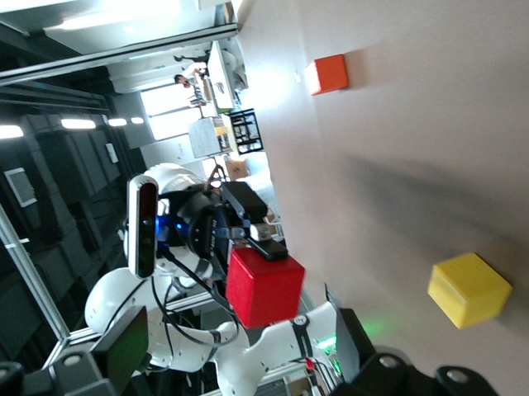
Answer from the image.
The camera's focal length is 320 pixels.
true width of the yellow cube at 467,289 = 7 cm
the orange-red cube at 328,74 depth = 50 cm
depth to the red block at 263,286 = 22 cm
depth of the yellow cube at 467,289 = 31 cm
